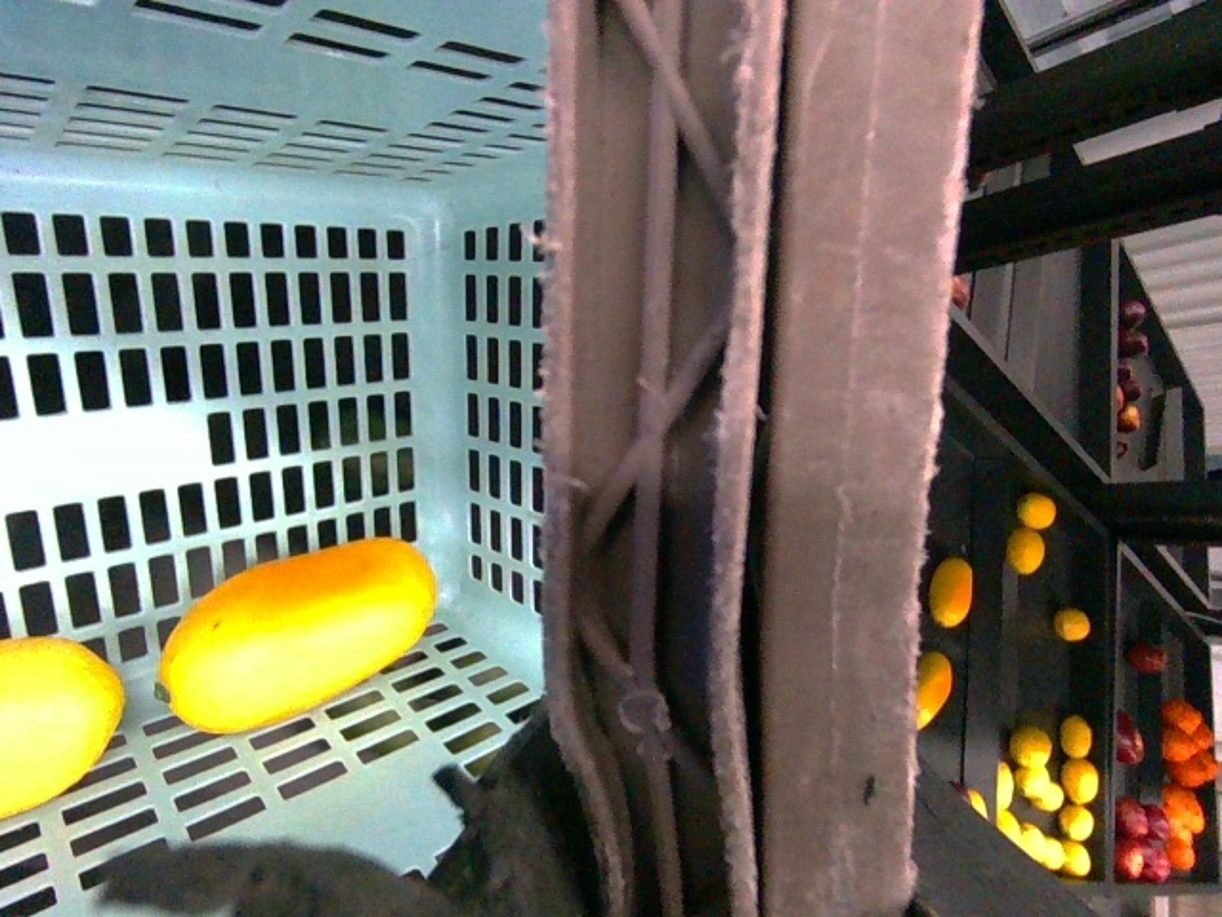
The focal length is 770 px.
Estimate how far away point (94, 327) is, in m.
0.262
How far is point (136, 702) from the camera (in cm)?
29.4
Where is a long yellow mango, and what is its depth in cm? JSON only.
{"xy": [294, 629], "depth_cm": 28.4}
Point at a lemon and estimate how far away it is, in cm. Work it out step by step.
Position in the image: (46, 719)
Endpoints: (63, 639), (63, 793)
Size in pixels = 793 − 639 = 154 px
True size ≈ 5.0 cm
Depth = focal length × true size ÷ size in pixels = 770 × 5.0 ÷ 154 = 25.0 cm
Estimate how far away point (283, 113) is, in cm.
21.4
